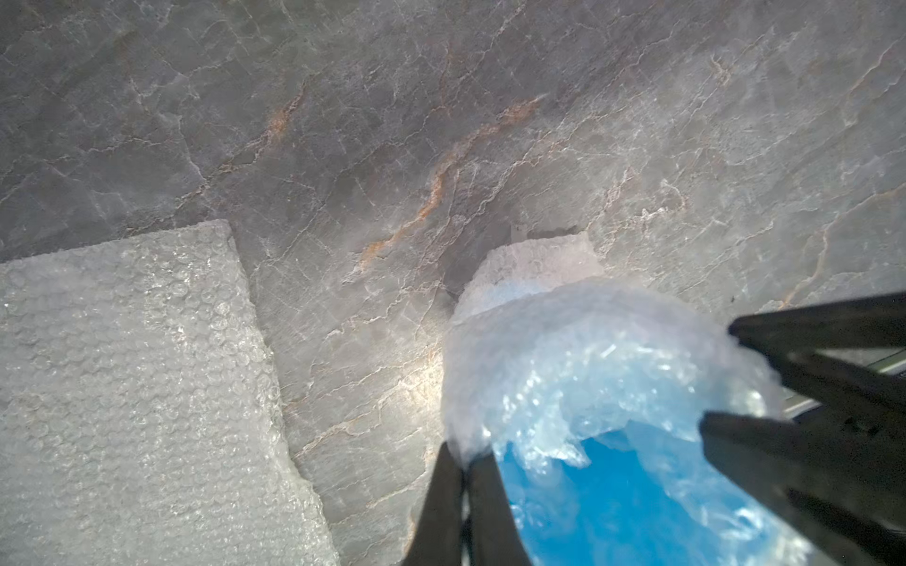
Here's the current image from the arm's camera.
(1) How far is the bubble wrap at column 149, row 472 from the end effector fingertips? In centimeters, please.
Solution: 29.3 cm.
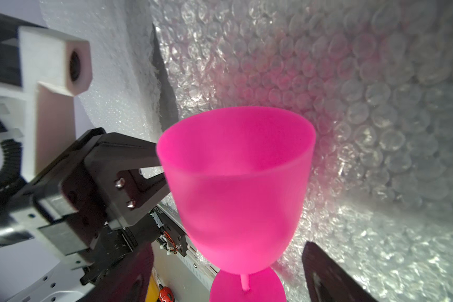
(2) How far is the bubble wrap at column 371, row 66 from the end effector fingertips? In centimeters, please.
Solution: 11.2 cm.
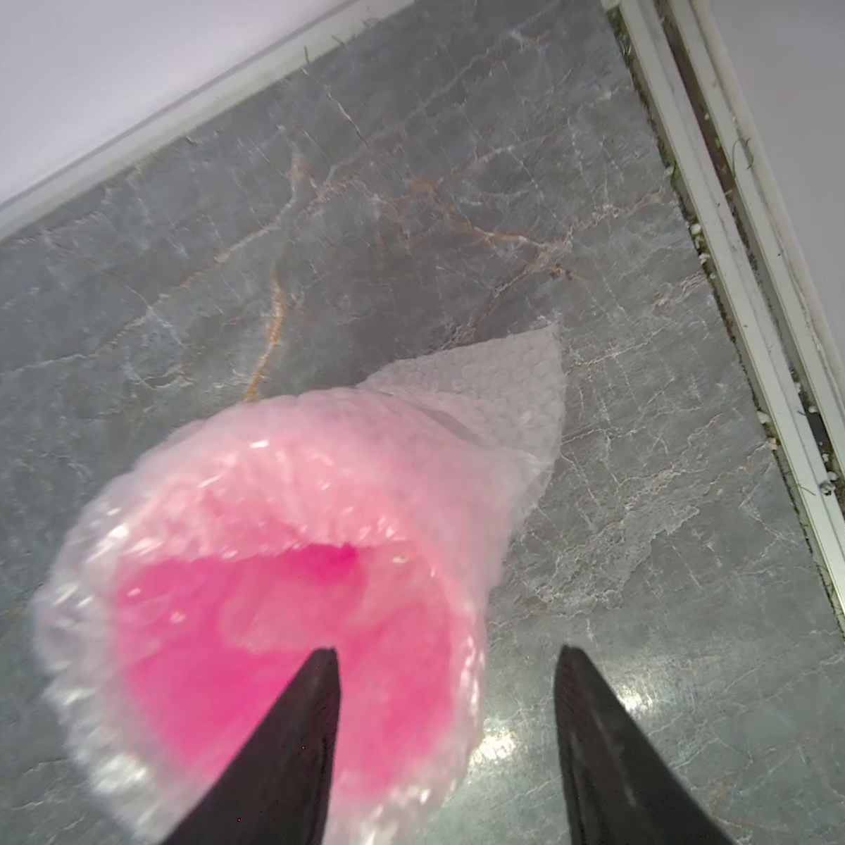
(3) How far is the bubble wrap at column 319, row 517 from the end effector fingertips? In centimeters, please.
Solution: 4.1 cm.
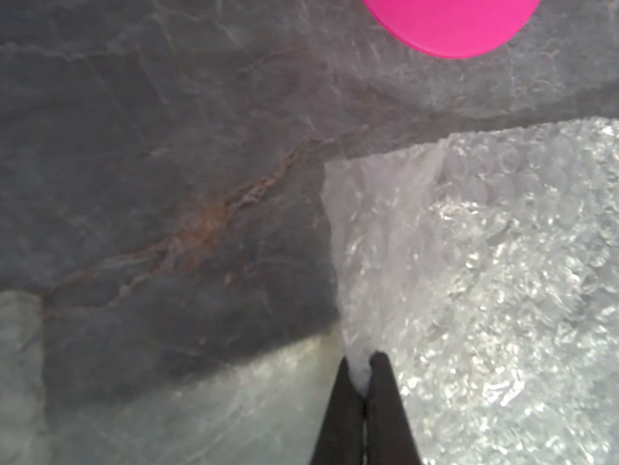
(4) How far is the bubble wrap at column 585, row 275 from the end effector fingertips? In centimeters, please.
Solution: 9.7 cm.
